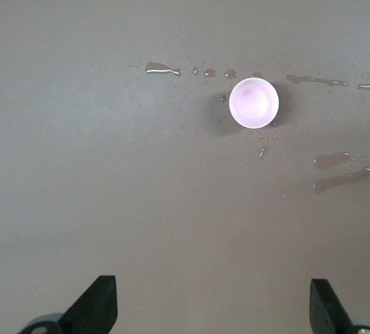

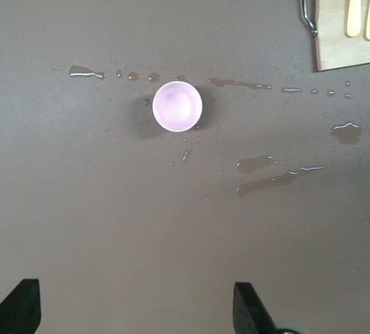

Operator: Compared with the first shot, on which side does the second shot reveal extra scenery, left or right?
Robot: right
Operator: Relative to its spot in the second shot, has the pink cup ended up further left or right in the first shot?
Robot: right
